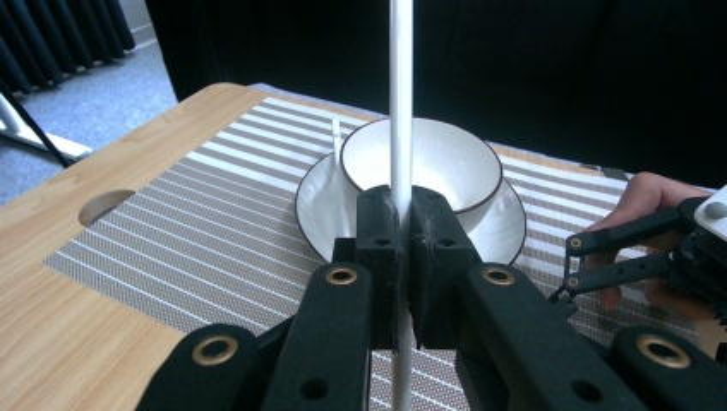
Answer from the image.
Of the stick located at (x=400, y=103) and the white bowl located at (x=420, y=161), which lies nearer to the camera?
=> The stick
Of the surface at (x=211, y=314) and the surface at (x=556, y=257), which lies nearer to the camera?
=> The surface at (x=211, y=314)
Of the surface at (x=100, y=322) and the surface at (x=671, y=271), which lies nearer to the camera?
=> The surface at (x=671, y=271)
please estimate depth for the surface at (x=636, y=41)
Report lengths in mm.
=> 927 millimetres
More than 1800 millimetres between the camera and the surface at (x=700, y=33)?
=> No
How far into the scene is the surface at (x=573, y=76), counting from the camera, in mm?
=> 1032 millimetres
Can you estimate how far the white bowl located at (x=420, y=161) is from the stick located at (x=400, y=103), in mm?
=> 213 millimetres
